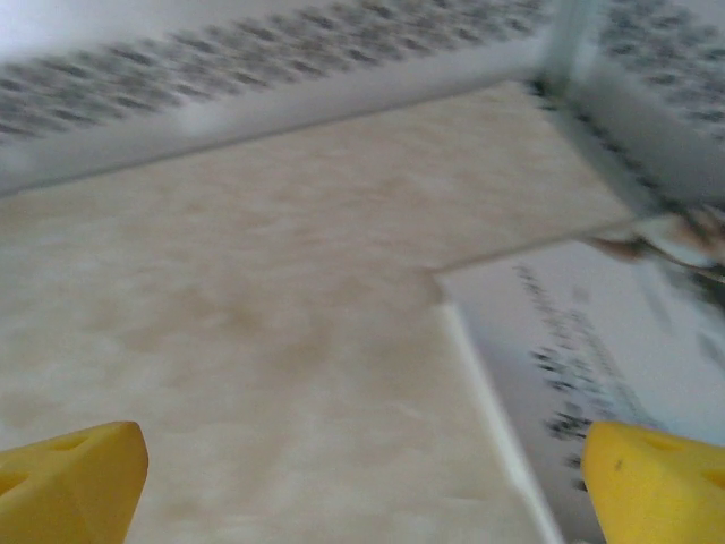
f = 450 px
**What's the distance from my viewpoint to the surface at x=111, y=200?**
Roughly 17.1 inches from the viewpoint.

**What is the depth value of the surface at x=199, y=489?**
The camera is 10.7 inches from the surface at x=199, y=489.

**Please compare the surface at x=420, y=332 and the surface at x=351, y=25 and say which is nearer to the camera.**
The surface at x=420, y=332, it seems.

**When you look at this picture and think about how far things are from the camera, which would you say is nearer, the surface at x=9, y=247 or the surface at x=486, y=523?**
The surface at x=486, y=523 is the nearer one.

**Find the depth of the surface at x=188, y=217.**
Somewhere near 16.3 inches.

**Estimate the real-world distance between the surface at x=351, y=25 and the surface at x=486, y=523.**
Roughly 17.3 inches in a straight line.

